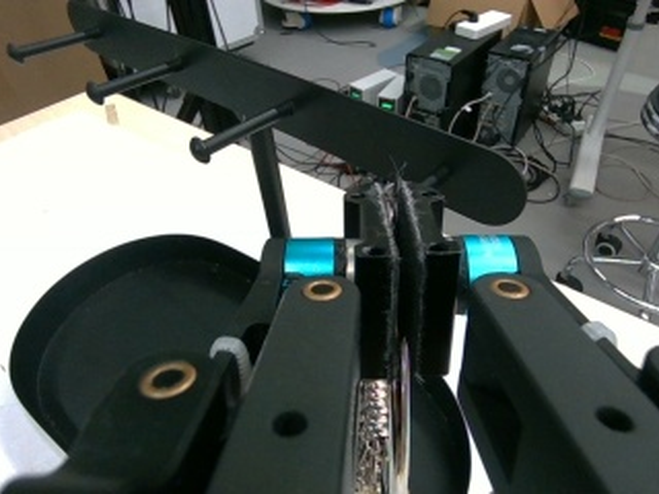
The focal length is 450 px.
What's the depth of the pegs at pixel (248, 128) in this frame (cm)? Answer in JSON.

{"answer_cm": 15}

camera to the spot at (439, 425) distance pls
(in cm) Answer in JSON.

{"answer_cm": 25}

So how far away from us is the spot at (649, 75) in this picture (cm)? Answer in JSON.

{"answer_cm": 135}

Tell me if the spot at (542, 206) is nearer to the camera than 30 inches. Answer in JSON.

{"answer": false}

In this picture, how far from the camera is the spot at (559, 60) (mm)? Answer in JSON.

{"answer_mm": 2144}

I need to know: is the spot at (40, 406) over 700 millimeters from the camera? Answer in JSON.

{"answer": false}

